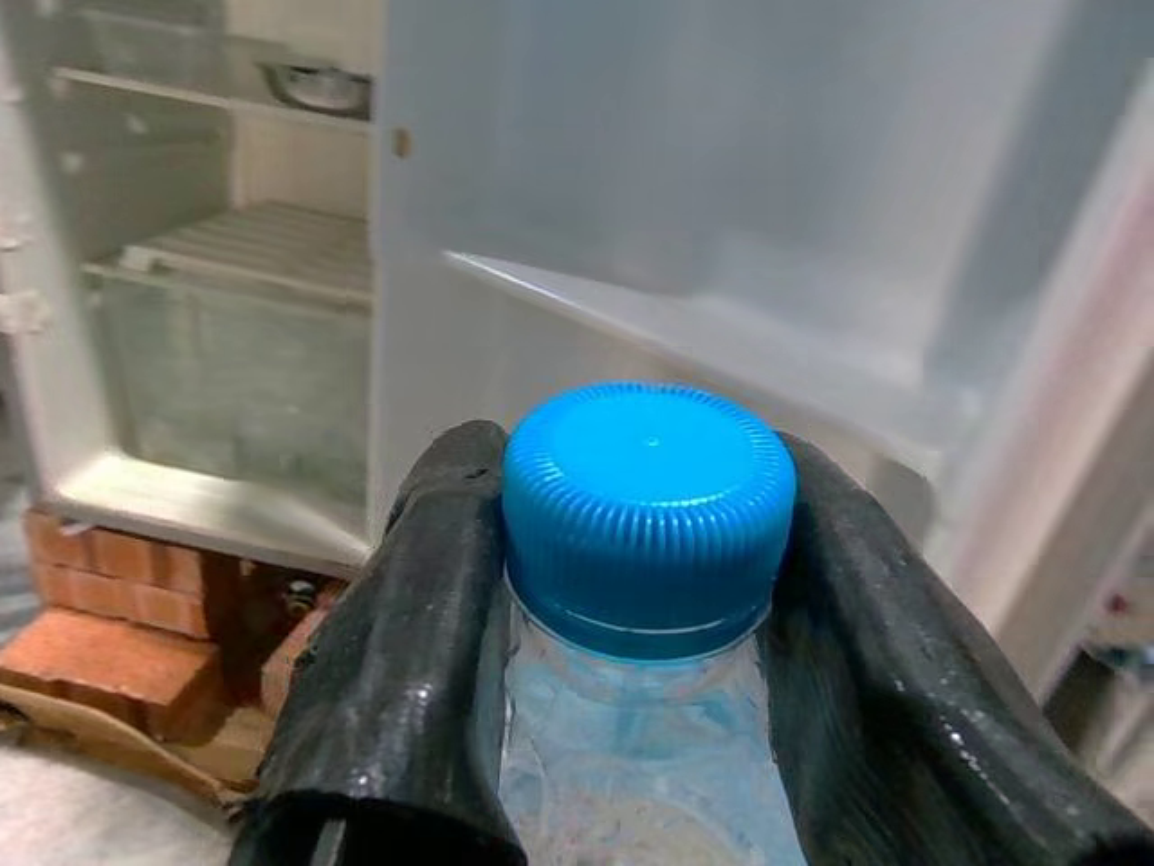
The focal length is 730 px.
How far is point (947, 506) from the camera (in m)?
0.266
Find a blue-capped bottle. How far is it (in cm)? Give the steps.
Pixel: (651, 491)
Edges: (516, 624), (758, 624)
Size in the image = 758 - 516 = 242 px
Physical size ≈ 2.4 cm
Depth = focal length × physical size / size in the image = 730 × 2.4 / 242 = 7.2 cm
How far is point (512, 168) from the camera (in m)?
0.422
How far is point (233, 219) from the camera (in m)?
0.848
